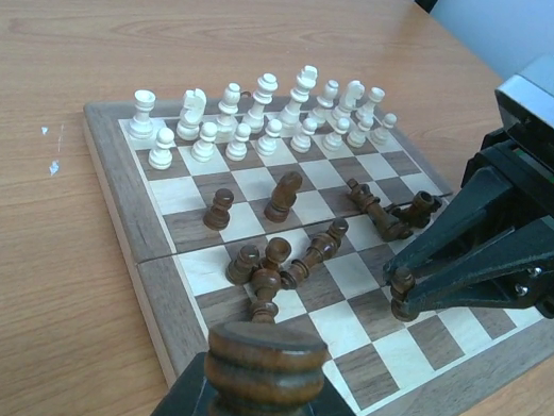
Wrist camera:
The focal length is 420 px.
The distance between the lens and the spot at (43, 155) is 11.2 in.
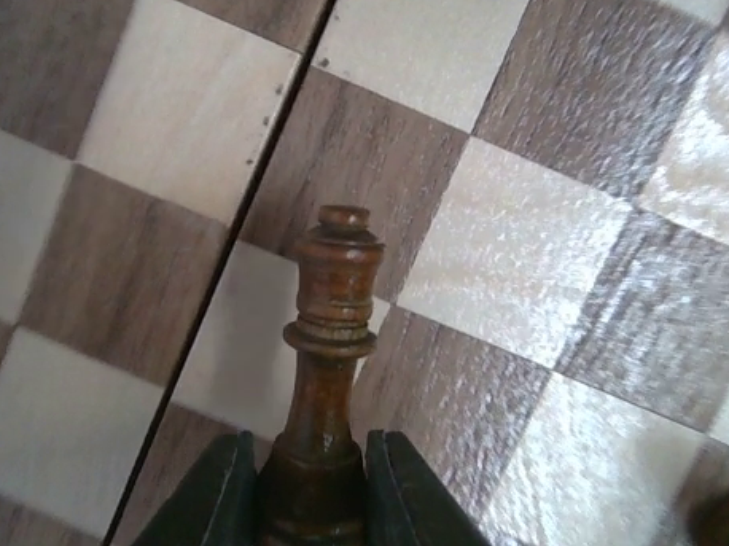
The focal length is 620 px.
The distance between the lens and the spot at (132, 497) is 4.3 in.
